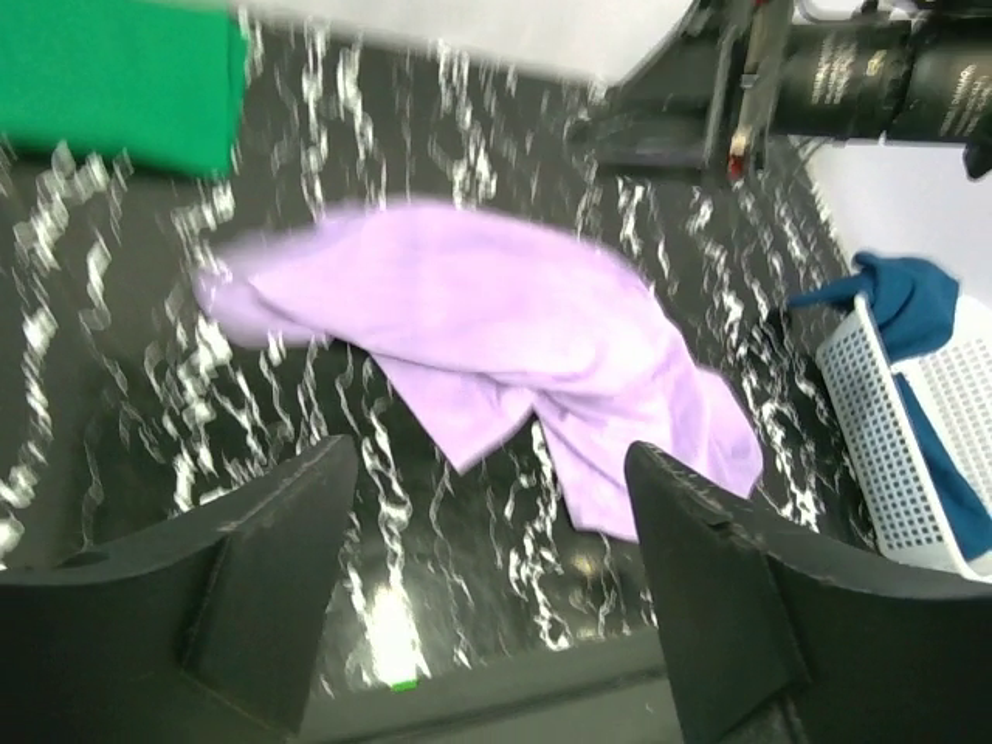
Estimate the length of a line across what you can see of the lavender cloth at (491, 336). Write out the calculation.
Actual size ≈ 54.2 cm
Opposite edges: (308, 231), (752, 485)
Size in pixels = √((752 - 308)² + (485 - 231)²) = 512 px
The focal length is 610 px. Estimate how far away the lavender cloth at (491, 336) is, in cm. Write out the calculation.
Depth = focal length · actual size / size in pixels = 610 · 54.2 / 512 = 64.6 cm
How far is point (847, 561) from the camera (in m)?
0.078
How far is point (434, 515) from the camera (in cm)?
53.1
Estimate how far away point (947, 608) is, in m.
0.046
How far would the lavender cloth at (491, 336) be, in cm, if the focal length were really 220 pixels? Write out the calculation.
Depth = focal length · actual size / size in pixels = 220 · 54.2 / 512 = 23.3 cm
